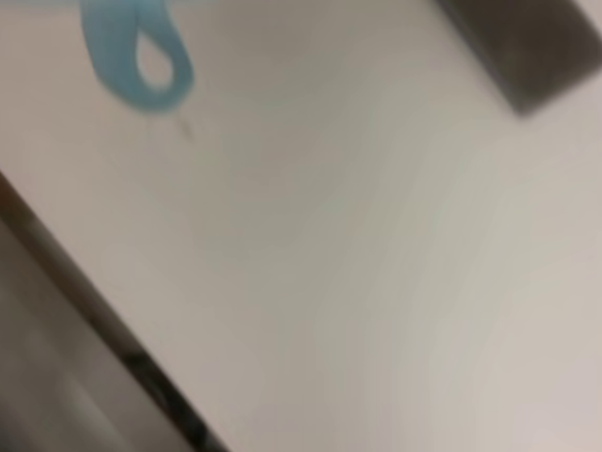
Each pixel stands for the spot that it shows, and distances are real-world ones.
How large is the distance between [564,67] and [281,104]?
0.498 ft

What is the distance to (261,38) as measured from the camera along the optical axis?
451 millimetres

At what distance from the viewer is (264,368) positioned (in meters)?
0.433

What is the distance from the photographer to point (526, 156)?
413 millimetres

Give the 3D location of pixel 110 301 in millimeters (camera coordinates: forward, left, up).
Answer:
(456, 105, -42)

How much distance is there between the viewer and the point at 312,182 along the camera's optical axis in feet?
1.434

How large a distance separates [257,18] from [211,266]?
14.0 cm

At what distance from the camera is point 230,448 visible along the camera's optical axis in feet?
1.419

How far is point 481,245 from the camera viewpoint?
1.358 ft

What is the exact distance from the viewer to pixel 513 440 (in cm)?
40.1

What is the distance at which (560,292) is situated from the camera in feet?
1.319

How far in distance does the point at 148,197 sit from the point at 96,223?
0.034 meters

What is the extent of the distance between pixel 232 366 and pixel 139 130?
142mm

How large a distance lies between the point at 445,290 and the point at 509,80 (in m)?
0.116

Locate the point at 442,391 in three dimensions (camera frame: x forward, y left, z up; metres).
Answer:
(0.412, -0.073, -0.085)

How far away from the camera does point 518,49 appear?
0.418m

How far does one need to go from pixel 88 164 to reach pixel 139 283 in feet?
0.245

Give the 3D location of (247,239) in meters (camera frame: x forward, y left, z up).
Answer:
(0.442, 0.029, -0.007)
